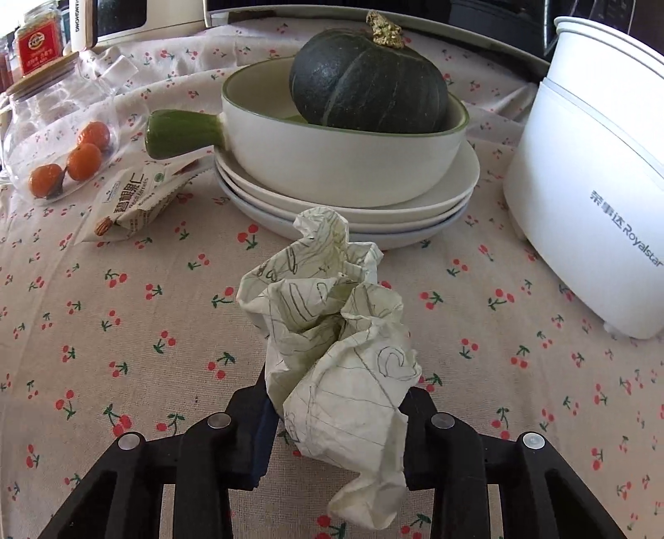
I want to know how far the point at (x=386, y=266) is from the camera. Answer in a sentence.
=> In this image, the depth of the point at (x=386, y=266) is roughly 16.0 cm.
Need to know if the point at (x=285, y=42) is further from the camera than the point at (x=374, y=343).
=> yes
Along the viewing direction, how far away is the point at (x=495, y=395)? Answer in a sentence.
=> The distance from the camera to the point at (x=495, y=395) is 11.0 cm.
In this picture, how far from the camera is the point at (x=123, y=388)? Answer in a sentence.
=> Looking through the camera, the point at (x=123, y=388) is about 9.8 cm away.
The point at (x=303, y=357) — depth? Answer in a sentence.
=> The camera sees the point at (x=303, y=357) at a depth of 8.3 cm.
